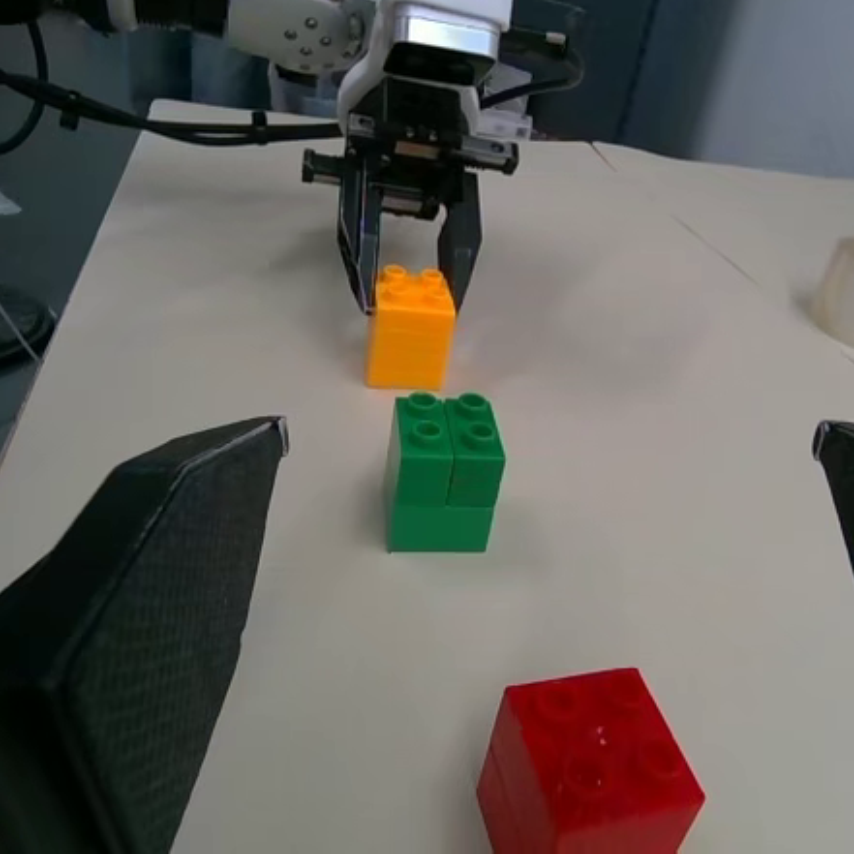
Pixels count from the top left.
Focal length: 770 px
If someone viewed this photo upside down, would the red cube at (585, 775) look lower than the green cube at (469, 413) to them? no
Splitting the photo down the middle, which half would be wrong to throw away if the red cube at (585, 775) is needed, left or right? right
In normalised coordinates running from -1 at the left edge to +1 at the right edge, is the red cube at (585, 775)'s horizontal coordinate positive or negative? positive
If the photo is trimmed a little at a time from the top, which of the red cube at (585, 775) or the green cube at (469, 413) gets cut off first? the green cube
